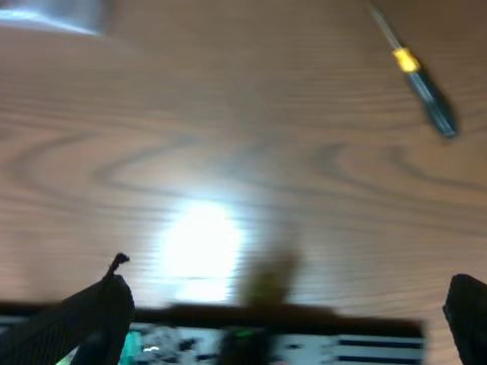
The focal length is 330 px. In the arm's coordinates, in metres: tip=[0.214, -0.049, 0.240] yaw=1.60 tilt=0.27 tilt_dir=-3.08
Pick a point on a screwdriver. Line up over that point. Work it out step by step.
Screwdriver: at (436, 105)
Going straight down, the gripper lands at: (289, 176)
Offset right in the image: about 0.137 m
Offset up in the image: about 0.071 m
Image right, in the arm's axes = (cos(yaw), sin(yaw)) = (cos(1.60), sin(1.60)) = (-0.029, 1.000)
Image up, in the arm's axes = (-sin(yaw), cos(yaw)) = (-1.000, -0.029)
Move = offset right * image right + offset up * image up = 0.137 * (-0.029, 1.000) + 0.071 * (-1.000, -0.029) = (-0.075, 0.135) m
Goal = tip + move = (0.214, -0.049) + (-0.075, 0.135) = (0.139, 0.086) m
Length of the move = sqrt((-0.075)^2 + 0.135^2) = 0.154 m
Lined up already (within 0.02 m)? 0.154 >= 0.02, so no
